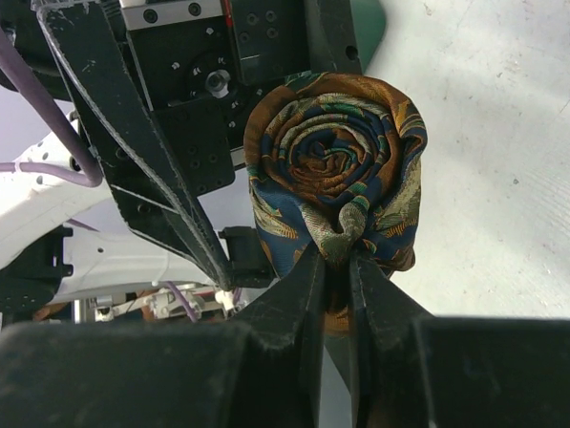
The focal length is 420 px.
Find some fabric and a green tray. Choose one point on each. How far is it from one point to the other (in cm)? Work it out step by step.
Fabric: pixel (335, 134), depth ≈ 15.4 cm
Green tray: pixel (367, 7), depth ≈ 43.7 cm
Difference across the image ≈ 18.0 cm
Depth difference = 43.7 − 15.4 = 28.3 cm
Distance = √(difference across the image² + depth difference²) = √(18.0² + 28.3²) = 33.5 cm
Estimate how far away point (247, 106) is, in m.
0.221
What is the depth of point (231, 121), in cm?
21.6
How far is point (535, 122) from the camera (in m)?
0.305
